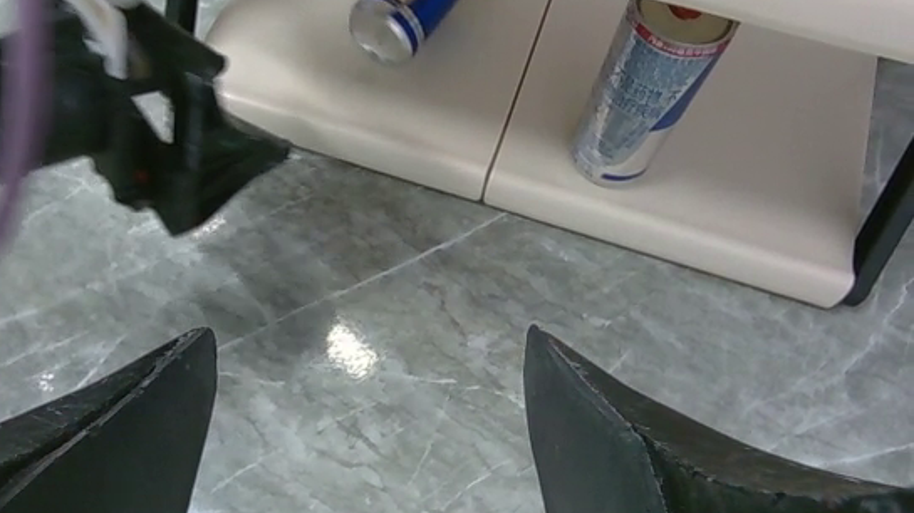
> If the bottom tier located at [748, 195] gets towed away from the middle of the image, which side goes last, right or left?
left
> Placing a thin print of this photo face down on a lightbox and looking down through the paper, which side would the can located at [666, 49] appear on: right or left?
left
